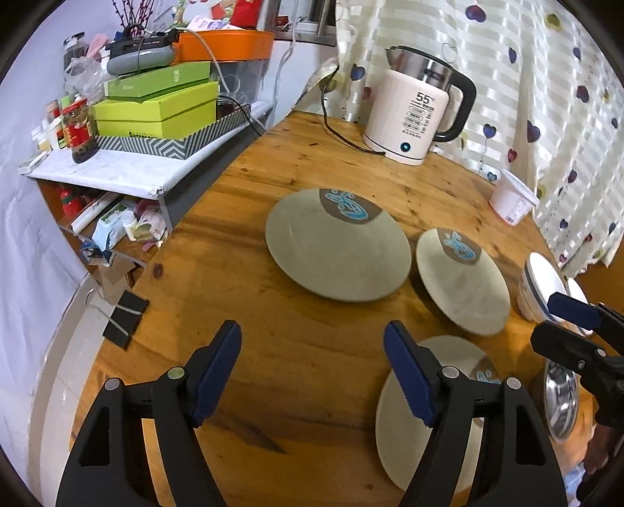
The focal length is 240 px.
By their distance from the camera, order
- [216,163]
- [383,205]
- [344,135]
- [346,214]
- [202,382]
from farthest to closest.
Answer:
[344,135]
[216,163]
[383,205]
[346,214]
[202,382]

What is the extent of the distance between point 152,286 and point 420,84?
498 mm

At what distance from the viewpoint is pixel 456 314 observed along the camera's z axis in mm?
203

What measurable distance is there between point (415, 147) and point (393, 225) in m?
0.258

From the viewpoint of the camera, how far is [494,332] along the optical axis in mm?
190

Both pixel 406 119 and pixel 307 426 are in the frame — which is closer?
pixel 307 426

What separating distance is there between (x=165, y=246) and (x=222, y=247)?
2.45 inches

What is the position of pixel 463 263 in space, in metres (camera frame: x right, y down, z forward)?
(0.193, 0.002, 0.259)

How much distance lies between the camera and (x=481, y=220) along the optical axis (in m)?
0.363

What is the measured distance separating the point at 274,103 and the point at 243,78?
145 mm

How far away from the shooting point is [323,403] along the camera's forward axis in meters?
0.154

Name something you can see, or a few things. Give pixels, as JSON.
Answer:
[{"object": "steel bowl", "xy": [562, 402]}]

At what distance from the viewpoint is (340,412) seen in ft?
0.493

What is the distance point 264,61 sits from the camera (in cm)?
47.1

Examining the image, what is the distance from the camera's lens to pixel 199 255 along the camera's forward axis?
0.214 m

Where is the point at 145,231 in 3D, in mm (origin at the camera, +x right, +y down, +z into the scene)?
(-412, -77, 496)

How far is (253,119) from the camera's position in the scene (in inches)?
19.17

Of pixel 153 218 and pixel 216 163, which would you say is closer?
pixel 216 163
